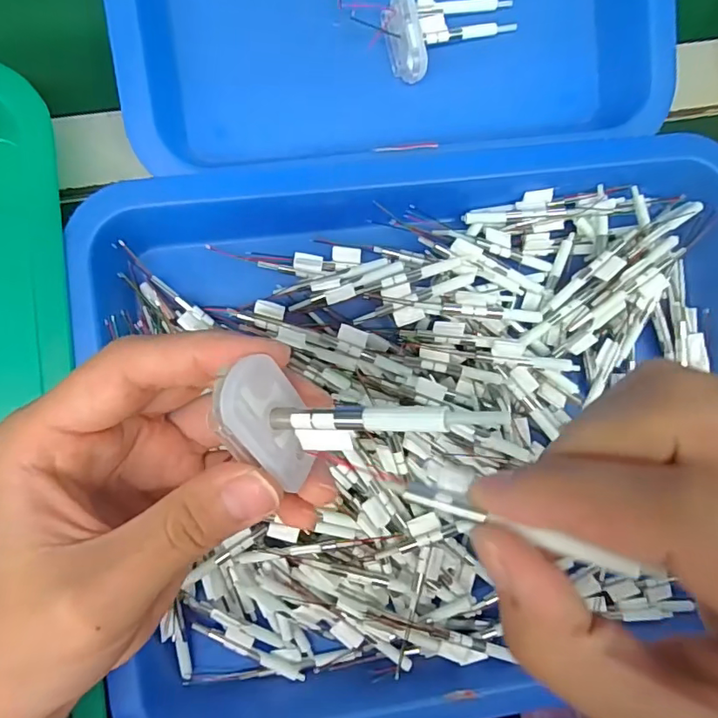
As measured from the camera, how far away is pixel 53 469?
5.24 inches

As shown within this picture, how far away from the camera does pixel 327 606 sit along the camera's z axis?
0.249 m

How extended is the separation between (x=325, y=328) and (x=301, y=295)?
0.021 m

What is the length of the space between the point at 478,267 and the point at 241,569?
18.7 cm

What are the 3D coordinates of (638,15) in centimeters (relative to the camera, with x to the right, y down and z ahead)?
(13.7, -16.9, 26.5)

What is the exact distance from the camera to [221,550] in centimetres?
24.3

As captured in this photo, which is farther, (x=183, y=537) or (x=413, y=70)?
(x=413, y=70)

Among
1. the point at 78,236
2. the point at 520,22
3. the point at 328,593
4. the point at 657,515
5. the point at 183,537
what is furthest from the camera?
the point at 520,22

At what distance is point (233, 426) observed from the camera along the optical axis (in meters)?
0.120

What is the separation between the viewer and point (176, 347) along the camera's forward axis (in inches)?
5.14

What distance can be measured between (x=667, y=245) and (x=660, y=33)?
0.332ft

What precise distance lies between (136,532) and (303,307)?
0.493 ft

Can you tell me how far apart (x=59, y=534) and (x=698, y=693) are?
0.471 feet

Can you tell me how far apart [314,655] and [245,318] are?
0.171 metres

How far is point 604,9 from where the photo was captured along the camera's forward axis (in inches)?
10.97

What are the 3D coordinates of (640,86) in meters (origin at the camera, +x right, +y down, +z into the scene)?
(0.139, -0.135, 0.268)

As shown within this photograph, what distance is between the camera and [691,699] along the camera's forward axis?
9.9 centimetres

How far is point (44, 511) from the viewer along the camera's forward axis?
0.426ft

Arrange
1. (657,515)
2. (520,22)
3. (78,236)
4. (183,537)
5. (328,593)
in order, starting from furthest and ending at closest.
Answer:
(520,22) → (328,593) → (78,236) → (183,537) → (657,515)

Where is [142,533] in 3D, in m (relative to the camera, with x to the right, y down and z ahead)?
(-0.054, 0.043, 0.127)

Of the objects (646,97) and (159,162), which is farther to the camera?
(646,97)

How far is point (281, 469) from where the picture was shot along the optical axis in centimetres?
13.2

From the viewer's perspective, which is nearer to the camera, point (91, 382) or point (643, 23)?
point (91, 382)
